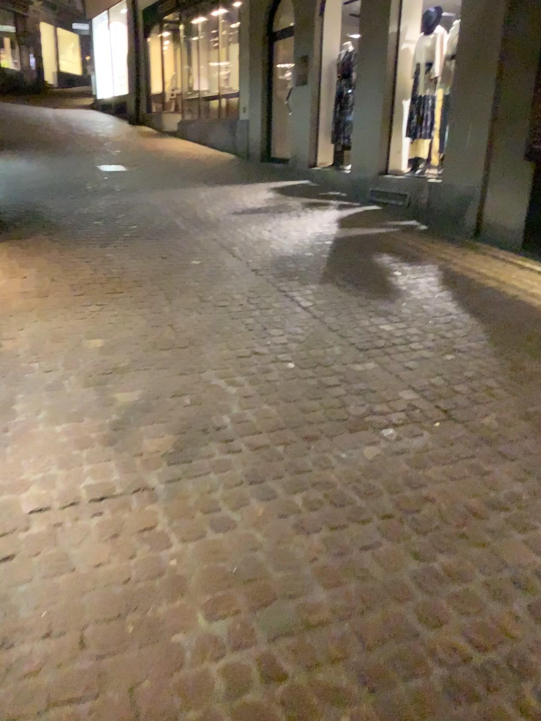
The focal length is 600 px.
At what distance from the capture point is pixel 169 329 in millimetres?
3449

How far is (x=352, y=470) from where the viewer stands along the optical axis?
2.29 metres

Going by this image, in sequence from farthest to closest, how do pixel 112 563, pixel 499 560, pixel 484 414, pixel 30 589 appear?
pixel 484 414 → pixel 499 560 → pixel 112 563 → pixel 30 589

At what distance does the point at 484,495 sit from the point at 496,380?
41.8 inches

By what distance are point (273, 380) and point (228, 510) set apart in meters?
1.01

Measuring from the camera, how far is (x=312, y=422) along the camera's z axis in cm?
260

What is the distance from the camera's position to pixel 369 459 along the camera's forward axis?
7.79ft

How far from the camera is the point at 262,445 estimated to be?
7.91 feet

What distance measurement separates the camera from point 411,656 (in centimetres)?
154

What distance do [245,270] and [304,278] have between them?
1.55 feet

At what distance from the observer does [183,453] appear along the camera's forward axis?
7.62ft

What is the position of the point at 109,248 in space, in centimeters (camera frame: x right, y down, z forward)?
(-133, -87, 497)

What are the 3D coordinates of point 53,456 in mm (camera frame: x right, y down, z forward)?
(-813, 391, 2248)

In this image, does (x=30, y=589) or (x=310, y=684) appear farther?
(x=30, y=589)

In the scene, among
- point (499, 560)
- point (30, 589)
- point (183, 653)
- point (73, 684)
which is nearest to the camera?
point (73, 684)

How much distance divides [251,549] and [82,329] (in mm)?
1951

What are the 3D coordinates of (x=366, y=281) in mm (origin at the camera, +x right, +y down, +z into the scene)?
(733, -537, 4512)

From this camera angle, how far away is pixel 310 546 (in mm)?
1887

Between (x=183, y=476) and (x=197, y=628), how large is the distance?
0.68 meters

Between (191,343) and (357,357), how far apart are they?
916mm

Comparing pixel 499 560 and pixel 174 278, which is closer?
pixel 499 560

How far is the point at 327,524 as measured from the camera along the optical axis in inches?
78.3

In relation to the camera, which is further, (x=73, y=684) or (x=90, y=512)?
(x=90, y=512)
